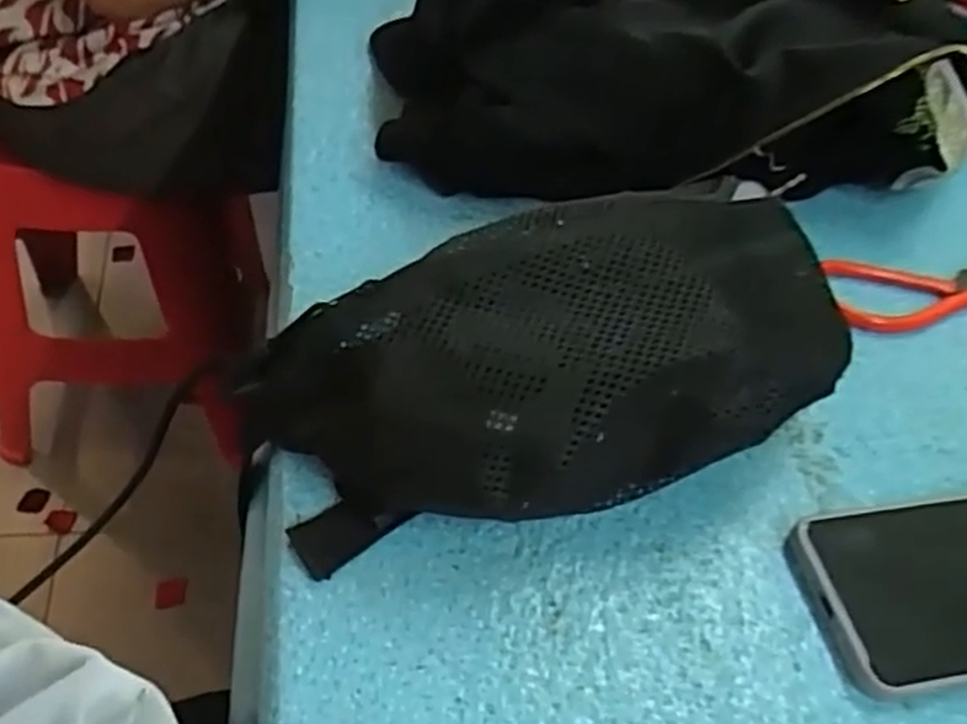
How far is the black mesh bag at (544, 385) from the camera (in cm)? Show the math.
Edge pixels: (244, 444), (806, 233)
Physical size ≈ 24.9 cm
Apparent size = √((806 - 244)² + (444 - 233)²) = 600 px
Focal length ≈ 870 px
Distance from the camera = focal length × physical size / apparent size = 870 × 24.9 / 600 = 36.1 cm
